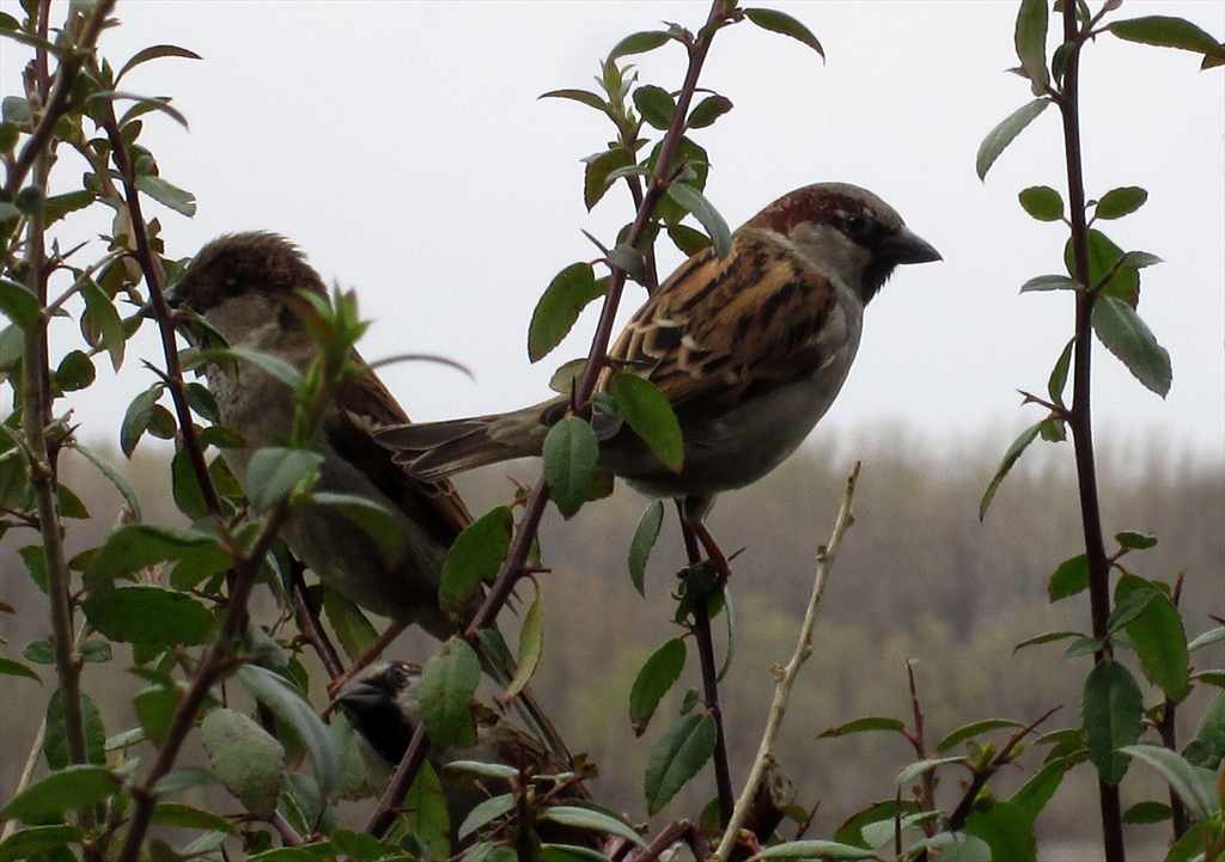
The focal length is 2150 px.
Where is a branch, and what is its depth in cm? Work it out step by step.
Position in the image: (162, 313)
Endpoints: (107, 104), (213, 515)
Apparent size = sqrt((213 - 107)**2 + (515 - 104)**2) = 424 px
Actual size ~ 11.6 cm
Depth = focal length * actual size / apparent size = 2150 * 11.6 / 424 = 58.8 cm
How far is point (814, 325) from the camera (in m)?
0.881
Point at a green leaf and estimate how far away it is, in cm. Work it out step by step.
Position in the image: (296, 720)
Endpoints: (253, 665), (339, 777)
Apparent size = sqrt((339 - 253)**2 + (777 - 665)**2) = 141 px
Actual size ~ 3.0 cm
Depth = focal length * actual size / apparent size = 2150 * 3.0 / 141 = 45.7 cm
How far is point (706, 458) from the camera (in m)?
0.837
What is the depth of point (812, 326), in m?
0.881
